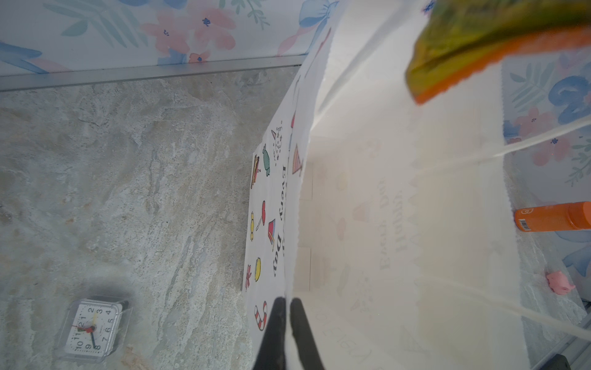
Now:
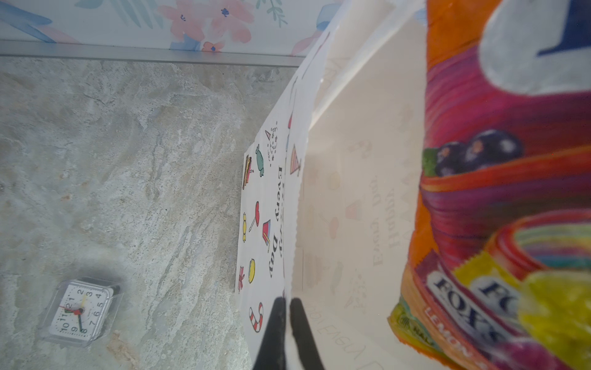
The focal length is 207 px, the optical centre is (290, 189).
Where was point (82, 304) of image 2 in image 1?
[93, 322]
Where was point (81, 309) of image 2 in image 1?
[93, 326]
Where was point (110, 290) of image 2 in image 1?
[119, 306]
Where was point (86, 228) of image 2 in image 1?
[92, 248]
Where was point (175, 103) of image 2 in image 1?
[167, 117]
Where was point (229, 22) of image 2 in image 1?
[212, 31]
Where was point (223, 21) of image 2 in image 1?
[205, 30]
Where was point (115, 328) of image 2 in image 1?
[127, 342]
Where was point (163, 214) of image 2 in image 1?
[164, 226]
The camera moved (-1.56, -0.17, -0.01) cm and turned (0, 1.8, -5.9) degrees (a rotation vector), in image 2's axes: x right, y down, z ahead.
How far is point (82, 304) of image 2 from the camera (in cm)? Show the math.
Same point in image 1: (93, 322)
Lens distortion: small, but non-square pixels can throw off triangulation
Estimated depth ≈ 24.4 cm
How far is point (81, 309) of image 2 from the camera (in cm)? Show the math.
Same point in image 1: (93, 326)
Lens distortion: small, but non-square pixels can throw off triangulation
Estimated depth ≈ 24.2 cm
